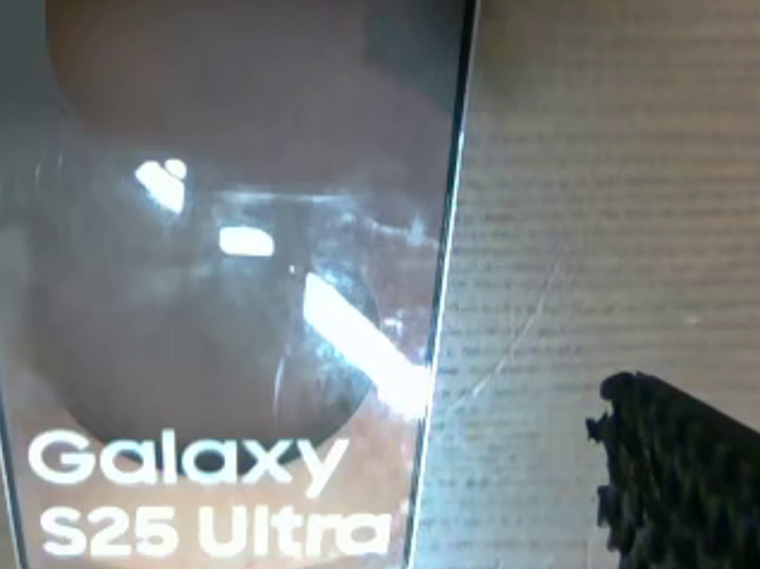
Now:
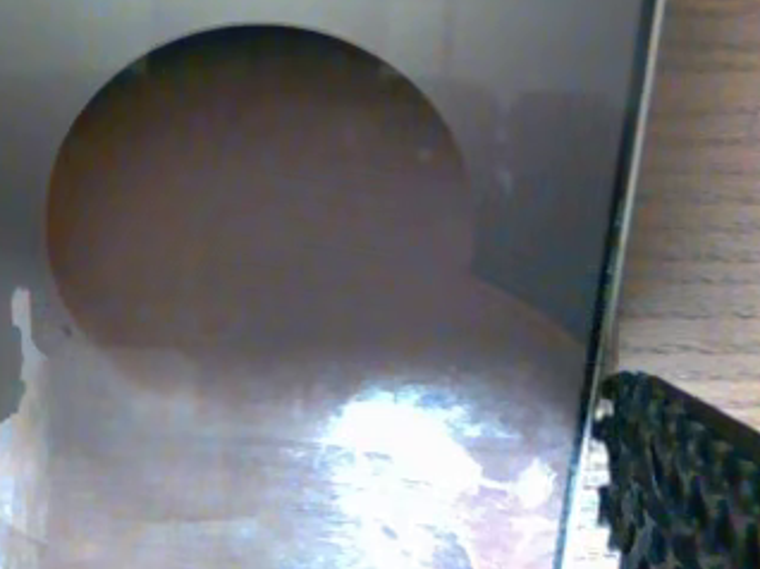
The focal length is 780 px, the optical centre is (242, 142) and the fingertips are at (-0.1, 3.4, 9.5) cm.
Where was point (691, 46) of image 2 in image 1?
out of view
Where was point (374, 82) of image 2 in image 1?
out of view
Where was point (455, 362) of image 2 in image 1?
[356, 139]
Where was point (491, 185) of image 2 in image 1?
out of view
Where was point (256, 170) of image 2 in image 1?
out of view
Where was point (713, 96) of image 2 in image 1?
out of view
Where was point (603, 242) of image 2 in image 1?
[461, 34]
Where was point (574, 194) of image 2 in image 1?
out of view
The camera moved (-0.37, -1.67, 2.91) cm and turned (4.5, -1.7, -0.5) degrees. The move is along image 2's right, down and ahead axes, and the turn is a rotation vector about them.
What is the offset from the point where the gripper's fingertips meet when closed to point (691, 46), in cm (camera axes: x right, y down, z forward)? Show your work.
Match in image 1: out of view, so can't triangulate
Depth by eye: about 8.7 cm
Right of the camera = (x - centre x) * depth / focal length = (691 - 242) * 8.7 / 780 = 5.0 cm
Down from the camera = (y - centre y) * depth / focal length = (46 - 142) * 8.7 / 780 = -1.1 cm
Offset = (right, down, depth) - fingertips = (5.0, -1.1, 8.7) - (-0.1, 3.4, 9.5) = (5.1, -4.5, -0.8) cm
Between the fingers? no
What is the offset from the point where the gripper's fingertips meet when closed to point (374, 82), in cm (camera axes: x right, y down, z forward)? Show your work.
Match in image 1: out of view, so can't triangulate
Depth by eye: about 7.7 cm
Right of the camera = (x - centre x) * depth / focal length = (374 - 242) * 7.7 / 780 = 1.3 cm
Down from the camera = (y - centre y) * depth / focal length = (82 - 142) * 7.7 / 780 = -0.6 cm
Offset = (right, down, depth) - fingertips = (1.3, -0.6, 7.7) - (-0.1, 3.4, 9.5) = (1.4, -4.0, -1.8) cm
Between the fingers? no
